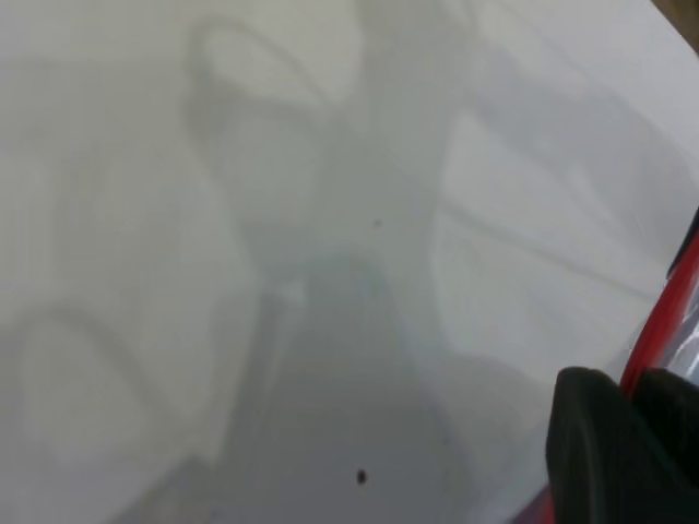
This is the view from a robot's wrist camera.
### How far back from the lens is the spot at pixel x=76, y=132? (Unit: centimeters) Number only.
22.2

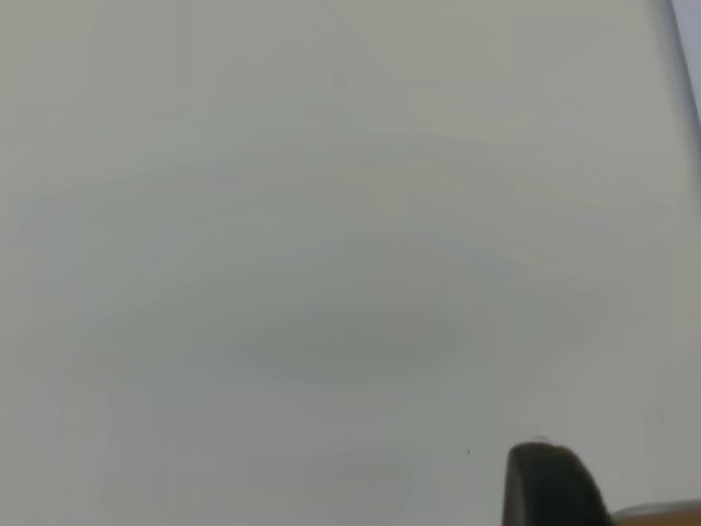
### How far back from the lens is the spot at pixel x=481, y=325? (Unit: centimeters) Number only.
50.6

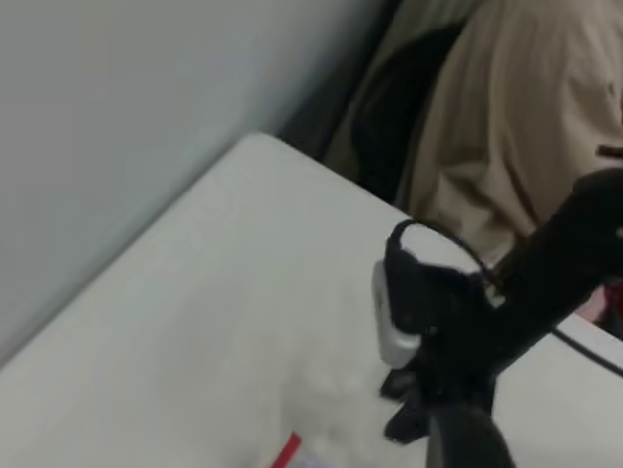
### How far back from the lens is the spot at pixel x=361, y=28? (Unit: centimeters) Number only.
114.5

